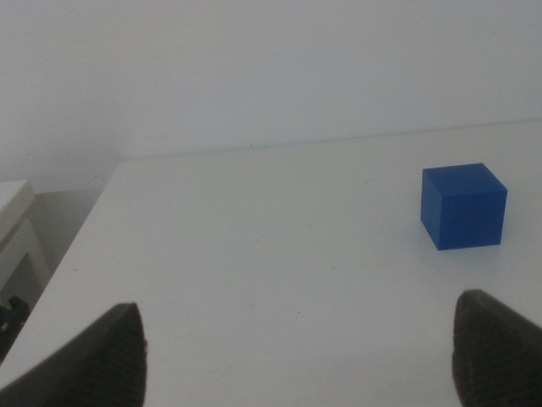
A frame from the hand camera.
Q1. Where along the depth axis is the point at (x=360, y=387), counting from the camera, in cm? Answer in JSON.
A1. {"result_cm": 29.5}

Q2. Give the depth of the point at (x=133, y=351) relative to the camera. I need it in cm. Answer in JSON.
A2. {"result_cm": 11.1}

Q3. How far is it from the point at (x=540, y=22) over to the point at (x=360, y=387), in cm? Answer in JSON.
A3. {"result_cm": 46.5}

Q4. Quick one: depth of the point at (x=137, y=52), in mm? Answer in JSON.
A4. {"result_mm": 581}

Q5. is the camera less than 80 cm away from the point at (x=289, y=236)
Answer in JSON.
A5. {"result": true}

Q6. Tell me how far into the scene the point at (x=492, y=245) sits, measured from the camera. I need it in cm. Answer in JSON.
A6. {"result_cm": 39.7}

